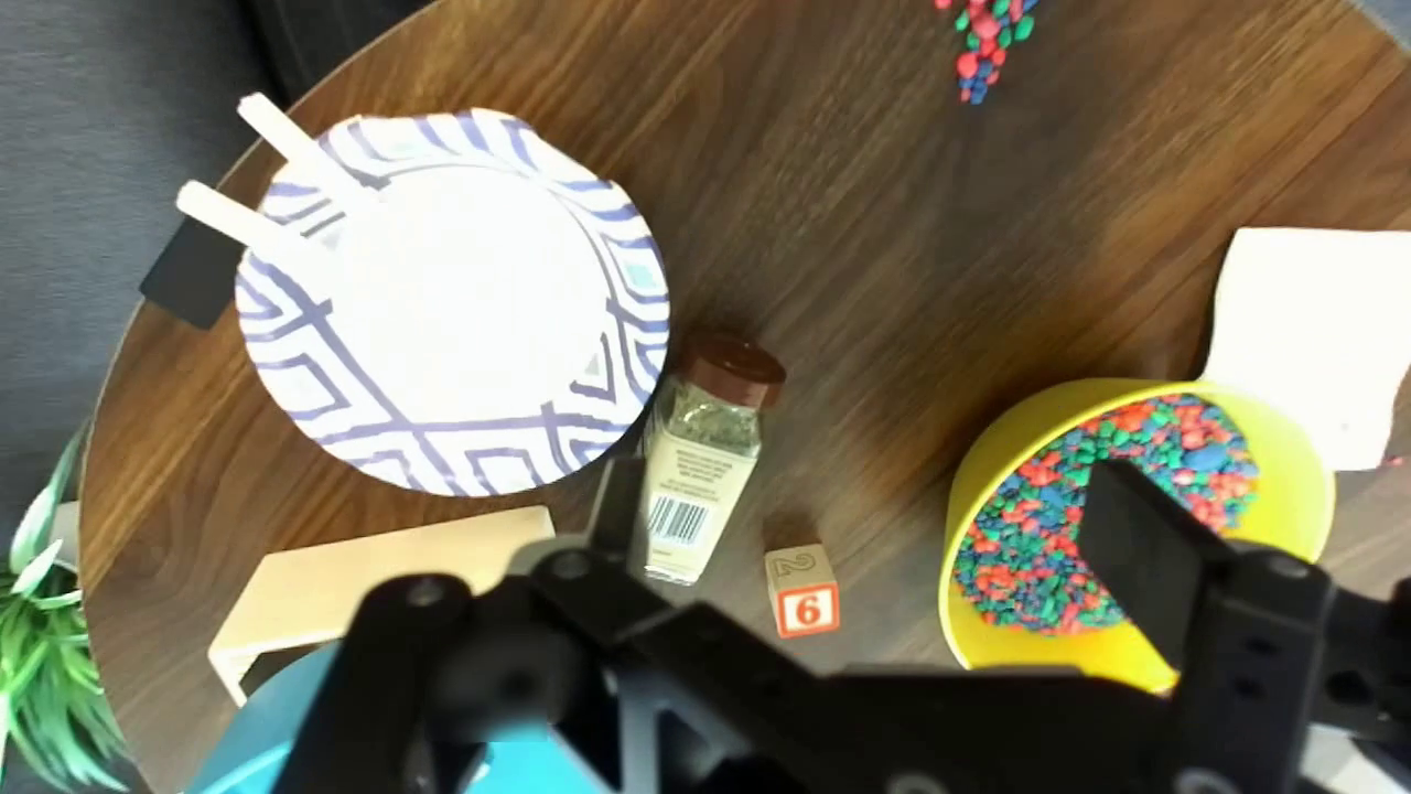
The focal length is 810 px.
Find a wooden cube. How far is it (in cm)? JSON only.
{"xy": [800, 580], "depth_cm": 38.9}
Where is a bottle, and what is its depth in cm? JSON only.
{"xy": [702, 439], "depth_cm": 32.6}
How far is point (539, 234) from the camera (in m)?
0.31
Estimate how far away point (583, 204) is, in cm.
28.3
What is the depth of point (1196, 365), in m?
0.39
